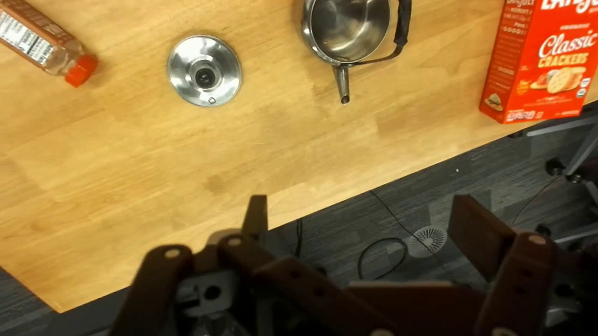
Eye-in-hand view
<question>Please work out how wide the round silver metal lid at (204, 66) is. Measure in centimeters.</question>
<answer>The round silver metal lid at (204, 66): about 9.4 cm.</answer>
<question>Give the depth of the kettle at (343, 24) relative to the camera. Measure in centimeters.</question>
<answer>Depth: 45.9 cm.</answer>
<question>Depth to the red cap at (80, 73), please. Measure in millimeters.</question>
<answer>Roughly 400 mm.</answer>
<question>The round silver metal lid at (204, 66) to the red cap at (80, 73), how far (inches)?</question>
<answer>About 5.6 in, straight-line.</answer>
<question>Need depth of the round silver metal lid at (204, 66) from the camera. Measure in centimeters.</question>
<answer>I'd estimate 44.5 cm.</answer>
